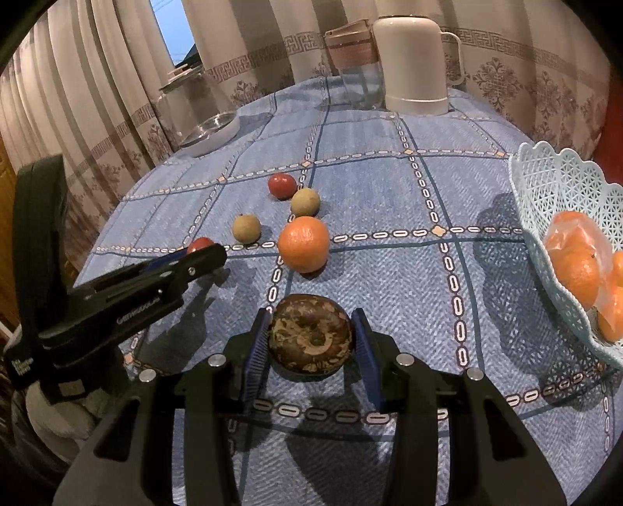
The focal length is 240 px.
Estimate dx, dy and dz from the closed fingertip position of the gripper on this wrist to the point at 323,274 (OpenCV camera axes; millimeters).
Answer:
(10, -23, 42)

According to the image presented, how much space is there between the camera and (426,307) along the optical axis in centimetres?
13.2

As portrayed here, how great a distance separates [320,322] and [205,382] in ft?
0.188

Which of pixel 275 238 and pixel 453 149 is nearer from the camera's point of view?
pixel 275 238

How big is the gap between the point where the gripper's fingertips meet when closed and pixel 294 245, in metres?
0.051

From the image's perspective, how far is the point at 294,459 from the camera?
0.296 ft

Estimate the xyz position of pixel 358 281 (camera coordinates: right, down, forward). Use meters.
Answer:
(0.034, 0.018, 0.159)

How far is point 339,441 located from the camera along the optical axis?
9.3cm

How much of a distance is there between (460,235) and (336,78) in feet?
1.548

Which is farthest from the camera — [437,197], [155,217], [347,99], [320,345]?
[347,99]

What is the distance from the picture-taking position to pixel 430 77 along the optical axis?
268mm

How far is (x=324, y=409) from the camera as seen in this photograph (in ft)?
0.351

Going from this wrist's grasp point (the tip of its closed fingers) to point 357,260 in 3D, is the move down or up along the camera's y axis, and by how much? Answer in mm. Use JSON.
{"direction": "up", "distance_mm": 33}

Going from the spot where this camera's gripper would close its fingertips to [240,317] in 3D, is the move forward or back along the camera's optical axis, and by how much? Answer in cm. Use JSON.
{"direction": "forward", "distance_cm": 3.5}

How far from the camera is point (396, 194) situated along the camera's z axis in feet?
0.669

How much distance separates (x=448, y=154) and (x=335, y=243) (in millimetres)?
181

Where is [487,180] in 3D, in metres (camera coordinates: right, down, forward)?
(0.183, -0.077, 0.186)

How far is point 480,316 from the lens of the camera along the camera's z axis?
0.115 metres

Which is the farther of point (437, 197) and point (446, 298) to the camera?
point (437, 197)

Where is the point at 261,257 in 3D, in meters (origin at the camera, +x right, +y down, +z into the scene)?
(-0.040, 0.002, 0.199)

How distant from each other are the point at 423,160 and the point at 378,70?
0.241 meters

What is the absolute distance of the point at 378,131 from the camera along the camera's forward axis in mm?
289

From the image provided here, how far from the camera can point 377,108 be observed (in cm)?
37.1

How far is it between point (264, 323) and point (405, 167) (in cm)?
21.1

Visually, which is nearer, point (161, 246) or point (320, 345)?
point (320, 345)

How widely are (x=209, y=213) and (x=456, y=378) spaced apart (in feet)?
0.928

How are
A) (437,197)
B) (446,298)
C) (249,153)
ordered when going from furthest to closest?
1. (249,153)
2. (437,197)
3. (446,298)
